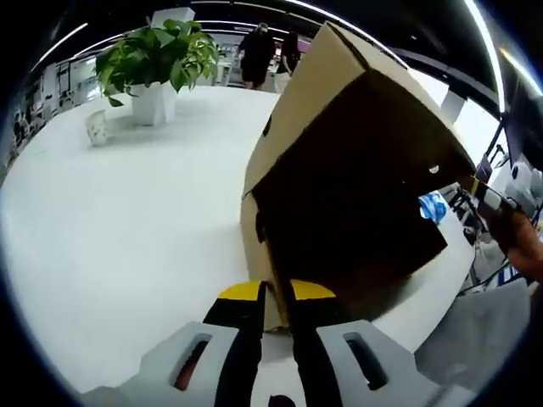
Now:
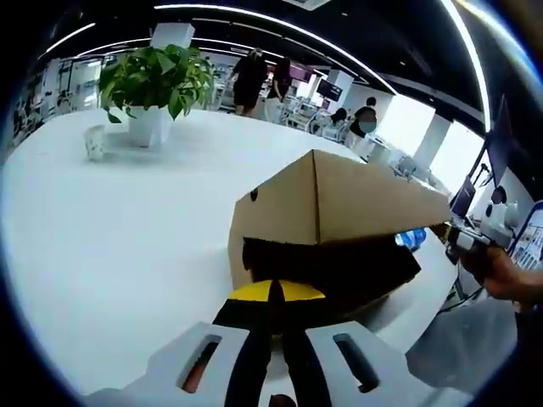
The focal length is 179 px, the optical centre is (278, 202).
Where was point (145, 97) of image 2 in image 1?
[145, 75]
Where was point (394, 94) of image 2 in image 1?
[405, 68]
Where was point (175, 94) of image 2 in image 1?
[177, 68]
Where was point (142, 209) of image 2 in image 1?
[147, 188]
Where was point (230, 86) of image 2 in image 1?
[237, 63]
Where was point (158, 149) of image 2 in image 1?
[163, 127]
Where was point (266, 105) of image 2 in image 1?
[276, 80]
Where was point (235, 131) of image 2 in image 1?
[244, 103]
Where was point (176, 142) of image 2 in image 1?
[183, 118]
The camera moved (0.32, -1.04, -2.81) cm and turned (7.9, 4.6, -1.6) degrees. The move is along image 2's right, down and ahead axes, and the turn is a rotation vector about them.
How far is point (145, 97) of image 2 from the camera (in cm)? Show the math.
In image 1: (145, 75)
Lens distortion: too large to triangulate
Estimated depth ~ 27.6 cm
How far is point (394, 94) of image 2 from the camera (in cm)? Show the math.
In image 1: (405, 68)
Lens distortion: too large to triangulate
Estimated depth ~ 429.8 cm
